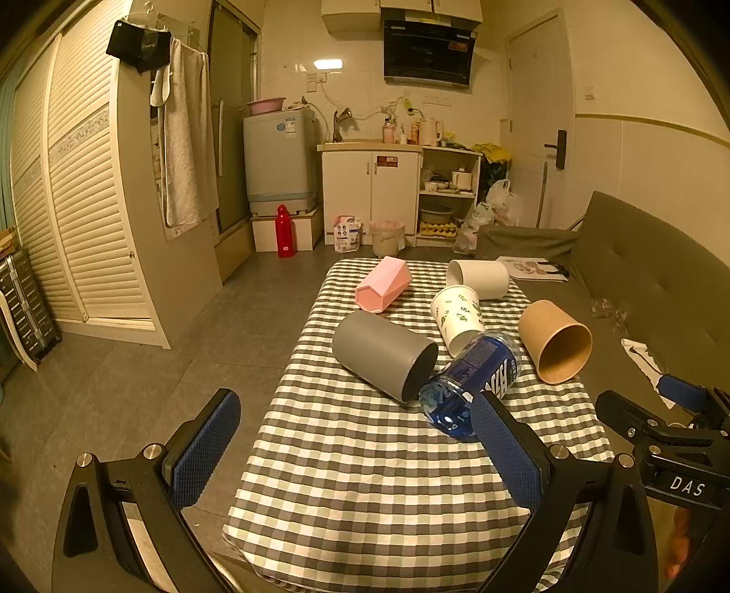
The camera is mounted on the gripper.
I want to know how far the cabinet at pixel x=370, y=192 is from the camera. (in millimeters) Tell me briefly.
1912mm from the camera.
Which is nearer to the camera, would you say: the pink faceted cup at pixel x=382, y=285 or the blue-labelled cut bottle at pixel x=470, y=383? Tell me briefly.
It looks like the blue-labelled cut bottle is nearer.
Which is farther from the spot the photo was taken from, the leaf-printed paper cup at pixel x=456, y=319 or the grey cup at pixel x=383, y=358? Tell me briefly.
I think the leaf-printed paper cup.
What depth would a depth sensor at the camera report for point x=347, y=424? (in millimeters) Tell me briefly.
That's 260mm.
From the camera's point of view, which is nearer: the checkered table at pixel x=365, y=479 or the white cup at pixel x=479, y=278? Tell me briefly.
The checkered table is the nearer one.
